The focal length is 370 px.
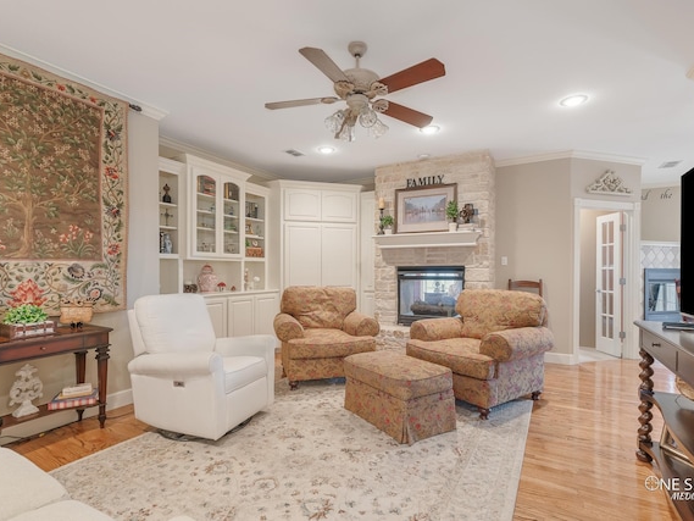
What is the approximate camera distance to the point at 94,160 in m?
2.87

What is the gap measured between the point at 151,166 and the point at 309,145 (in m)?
1.71

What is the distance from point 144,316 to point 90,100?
5.64ft

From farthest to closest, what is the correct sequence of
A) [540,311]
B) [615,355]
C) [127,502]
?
[615,355] → [540,311] → [127,502]

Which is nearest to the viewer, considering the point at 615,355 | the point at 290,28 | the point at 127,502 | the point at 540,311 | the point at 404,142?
the point at 127,502

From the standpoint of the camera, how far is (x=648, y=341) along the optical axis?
2132 mm

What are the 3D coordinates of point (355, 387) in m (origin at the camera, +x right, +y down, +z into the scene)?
(0.07, 0.97, 2.80)

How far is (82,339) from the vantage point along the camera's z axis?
2.50 m

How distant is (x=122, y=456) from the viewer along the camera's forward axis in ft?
7.36

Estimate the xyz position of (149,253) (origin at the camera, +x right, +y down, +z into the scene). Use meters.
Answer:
(-1.78, -0.07, 3.32)

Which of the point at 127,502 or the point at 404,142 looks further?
the point at 404,142

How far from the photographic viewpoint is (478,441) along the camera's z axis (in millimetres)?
2438

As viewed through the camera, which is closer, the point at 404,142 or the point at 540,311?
the point at 540,311

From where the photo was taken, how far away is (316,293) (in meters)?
4.12

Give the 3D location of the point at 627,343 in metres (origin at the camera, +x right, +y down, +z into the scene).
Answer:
(3.68, 1.09, 4.72)

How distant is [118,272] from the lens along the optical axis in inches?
119

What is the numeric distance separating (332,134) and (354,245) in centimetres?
193

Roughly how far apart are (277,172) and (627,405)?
4.92 meters

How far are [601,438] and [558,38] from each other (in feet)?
8.60

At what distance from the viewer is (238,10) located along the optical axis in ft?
6.63

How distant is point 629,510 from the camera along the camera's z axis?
5.70 ft

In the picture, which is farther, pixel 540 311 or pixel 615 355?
pixel 615 355

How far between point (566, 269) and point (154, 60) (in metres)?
4.64
